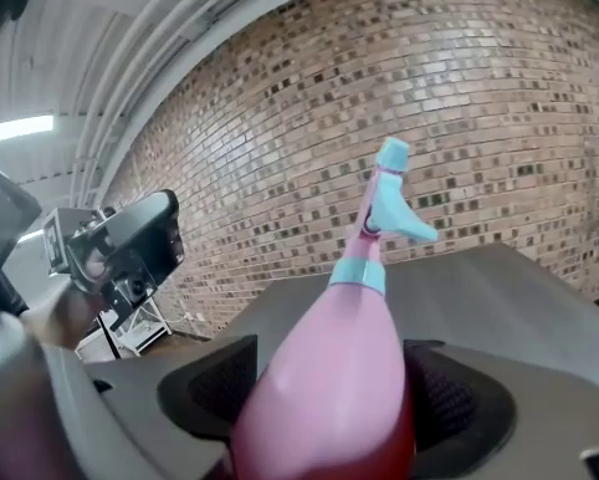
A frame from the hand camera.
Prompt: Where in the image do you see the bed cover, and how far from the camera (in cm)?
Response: Not in frame.

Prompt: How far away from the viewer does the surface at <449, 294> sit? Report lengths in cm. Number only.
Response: 44.6

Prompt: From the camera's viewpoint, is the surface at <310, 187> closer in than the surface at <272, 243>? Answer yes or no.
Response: Yes.

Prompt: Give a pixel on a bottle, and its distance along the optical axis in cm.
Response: <336, 406>, 4.8 cm

